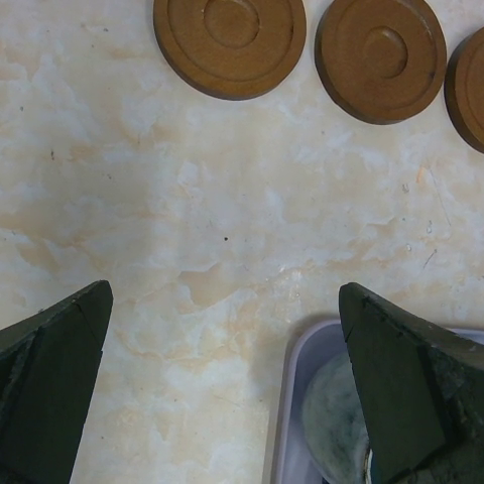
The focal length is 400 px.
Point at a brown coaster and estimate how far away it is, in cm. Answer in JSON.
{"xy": [234, 49], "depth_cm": 27.4}
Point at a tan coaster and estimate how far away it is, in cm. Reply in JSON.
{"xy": [380, 54], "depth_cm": 30.3}
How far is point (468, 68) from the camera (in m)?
0.315
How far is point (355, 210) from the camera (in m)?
0.304
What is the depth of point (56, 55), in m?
0.256
